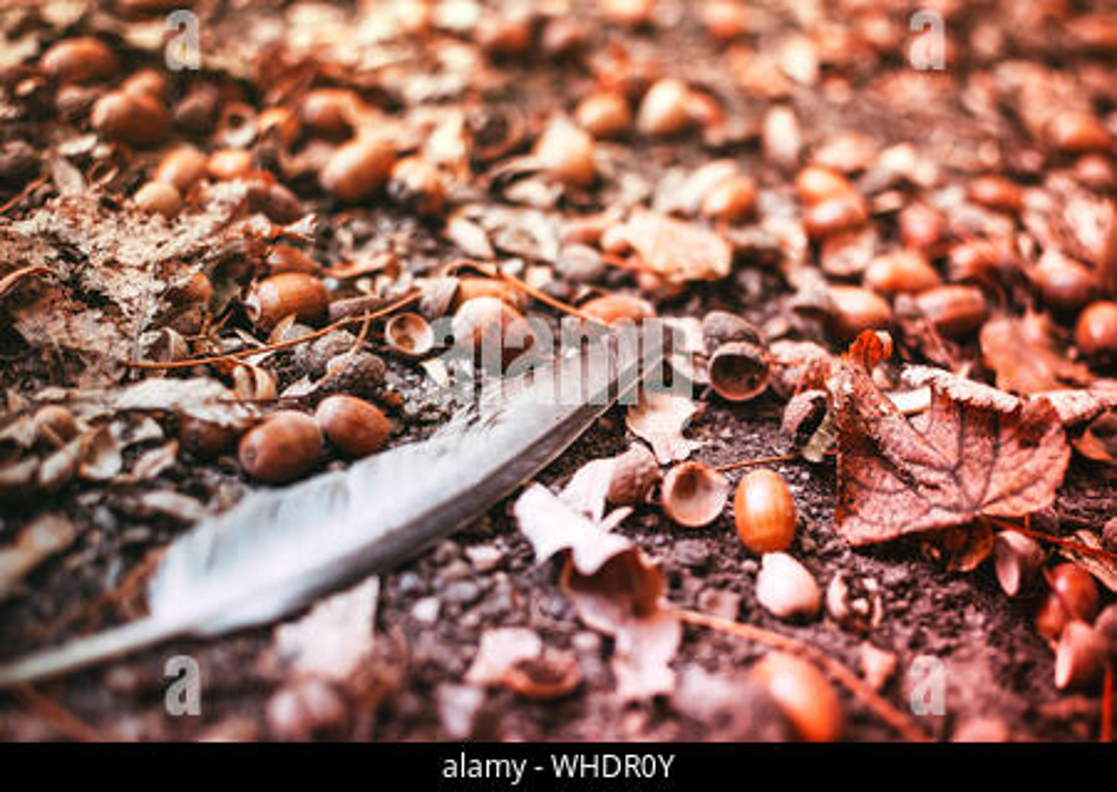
the spot at 949,346 vs the small twig at pixel 279,343 nearer: the small twig at pixel 279,343
the dried oak leaf at pixel 937,453 vs the acorn at pixel 800,696 nearer: the acorn
camera-to-spot at 1013,671 distance: 18.2 centimetres
the spot at 477,549 depth (from camera): 18.6 centimetres
